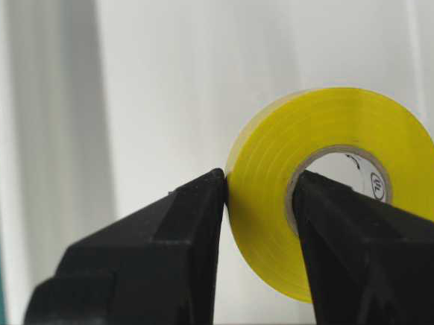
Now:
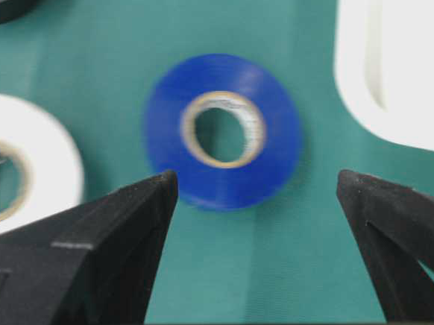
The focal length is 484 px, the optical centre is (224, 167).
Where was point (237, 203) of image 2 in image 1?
out of view
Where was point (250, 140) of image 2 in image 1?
out of view
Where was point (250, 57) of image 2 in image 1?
out of view
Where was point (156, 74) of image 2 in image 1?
out of view
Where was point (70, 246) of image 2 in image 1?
on the gripper
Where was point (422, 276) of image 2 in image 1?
on the gripper
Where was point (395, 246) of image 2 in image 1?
on the gripper
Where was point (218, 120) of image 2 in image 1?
out of view
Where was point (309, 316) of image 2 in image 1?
out of view
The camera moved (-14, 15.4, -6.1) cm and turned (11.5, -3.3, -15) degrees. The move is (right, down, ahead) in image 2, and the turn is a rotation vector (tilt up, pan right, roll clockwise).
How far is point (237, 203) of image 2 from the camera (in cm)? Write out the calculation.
In image 1: out of view, so can't triangulate
Estimated depth ≈ 22.0 cm
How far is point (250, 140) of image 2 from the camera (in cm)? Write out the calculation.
In image 1: out of view, so can't triangulate
Estimated depth ≈ 23.5 cm
